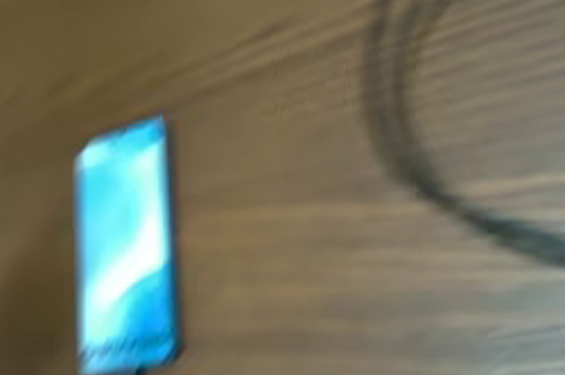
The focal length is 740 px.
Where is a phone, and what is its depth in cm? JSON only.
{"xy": [127, 321], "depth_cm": 45.6}
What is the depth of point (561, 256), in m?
0.348
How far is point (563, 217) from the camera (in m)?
0.352
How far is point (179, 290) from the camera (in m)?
0.453
